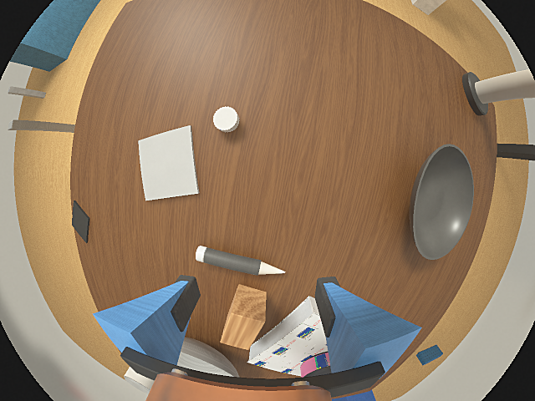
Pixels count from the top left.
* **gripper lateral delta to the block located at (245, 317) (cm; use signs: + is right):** -1.8
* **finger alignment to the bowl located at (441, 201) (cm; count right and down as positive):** 26.6, -2.5
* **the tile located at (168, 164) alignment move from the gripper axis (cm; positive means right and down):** -10.8, -6.7
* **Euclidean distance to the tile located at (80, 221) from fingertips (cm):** 34.7
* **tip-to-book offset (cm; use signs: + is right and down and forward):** 3.7, 16.2, 7.1
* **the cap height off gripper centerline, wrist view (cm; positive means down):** -10.9
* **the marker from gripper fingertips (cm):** 10.5
